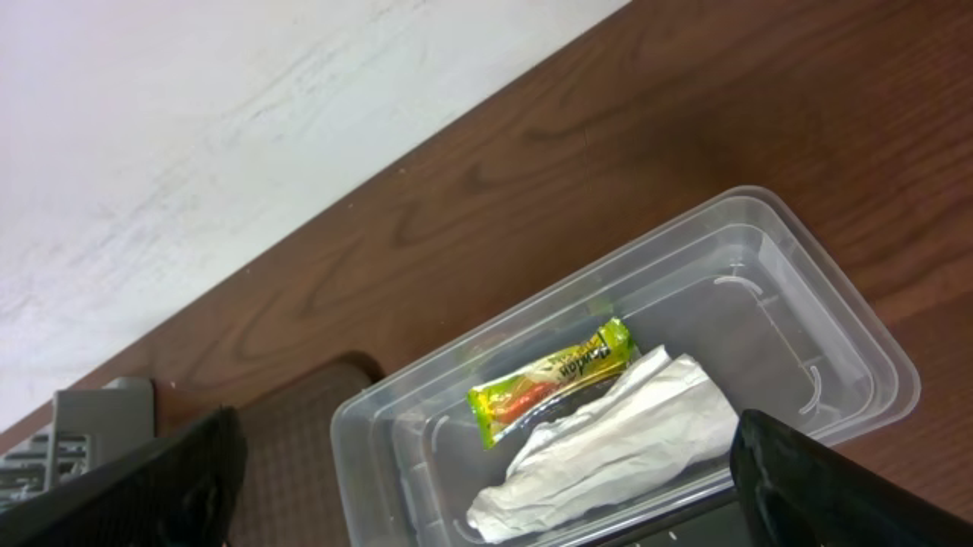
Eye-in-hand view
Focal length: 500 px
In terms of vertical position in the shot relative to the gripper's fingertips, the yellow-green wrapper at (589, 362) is further up.
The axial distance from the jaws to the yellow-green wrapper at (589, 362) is 22 cm.
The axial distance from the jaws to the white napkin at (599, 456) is 18 cm.
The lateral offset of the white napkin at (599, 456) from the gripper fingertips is 8 cm to the right.
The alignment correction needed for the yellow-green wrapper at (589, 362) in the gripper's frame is 7 cm to the right and 14 cm down.
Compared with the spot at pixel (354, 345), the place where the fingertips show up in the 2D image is lower.
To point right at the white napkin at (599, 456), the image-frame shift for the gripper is down.
